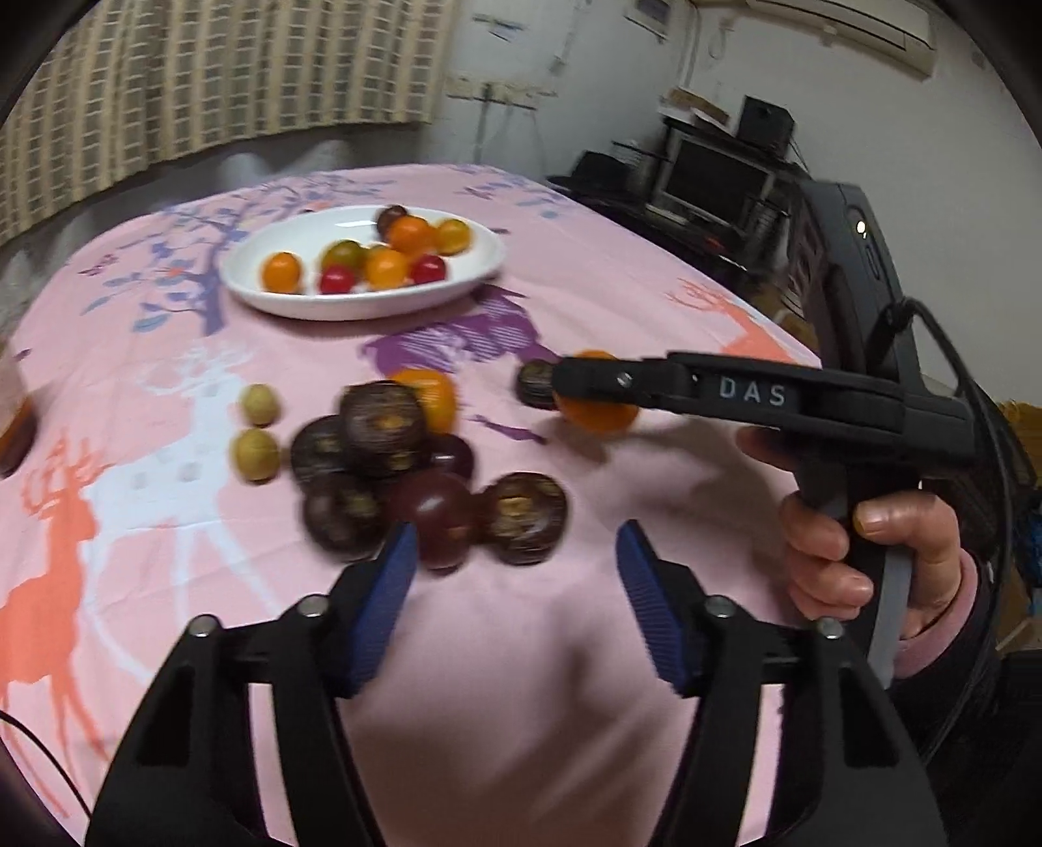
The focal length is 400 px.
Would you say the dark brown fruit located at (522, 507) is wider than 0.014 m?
Yes.
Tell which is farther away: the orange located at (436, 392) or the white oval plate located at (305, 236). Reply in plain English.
The white oval plate is more distant.
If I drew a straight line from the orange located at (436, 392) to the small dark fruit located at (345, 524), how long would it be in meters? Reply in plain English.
About 0.081 m apart.
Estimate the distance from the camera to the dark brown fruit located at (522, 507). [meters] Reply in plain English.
I'd say 0.153 m.
